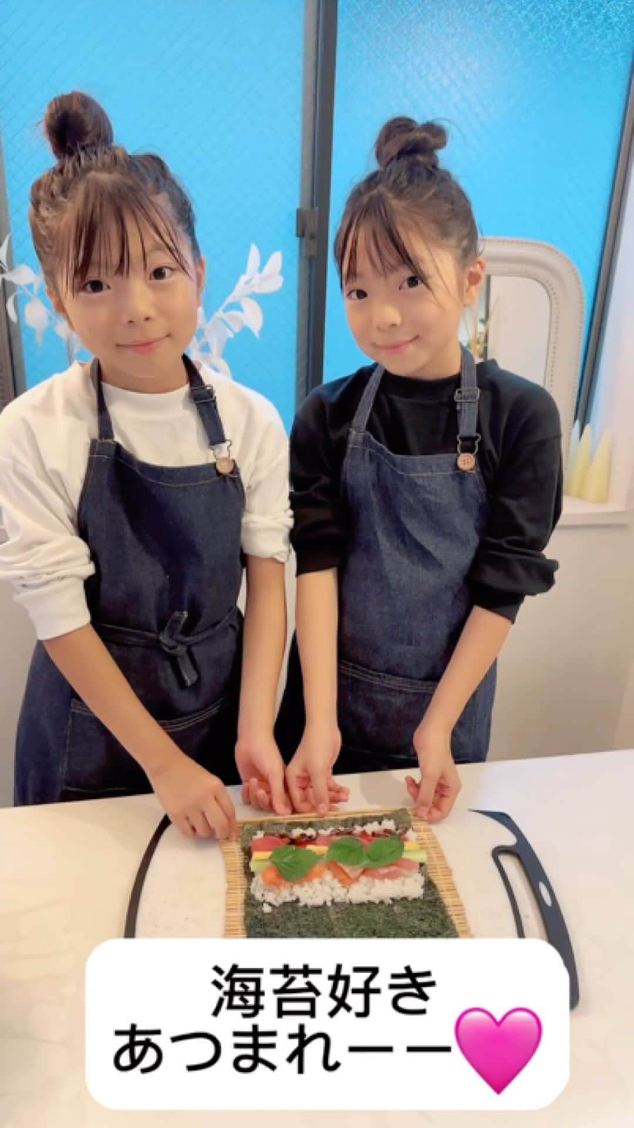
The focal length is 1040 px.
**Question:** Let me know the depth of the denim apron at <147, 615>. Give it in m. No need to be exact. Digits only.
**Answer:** 1.16

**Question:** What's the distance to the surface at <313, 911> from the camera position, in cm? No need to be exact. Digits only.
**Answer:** 99

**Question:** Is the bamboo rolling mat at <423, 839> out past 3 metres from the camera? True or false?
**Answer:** false

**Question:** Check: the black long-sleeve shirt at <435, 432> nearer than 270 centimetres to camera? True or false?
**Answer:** true

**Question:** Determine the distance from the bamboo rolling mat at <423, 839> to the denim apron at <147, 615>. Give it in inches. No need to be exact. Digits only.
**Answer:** 15

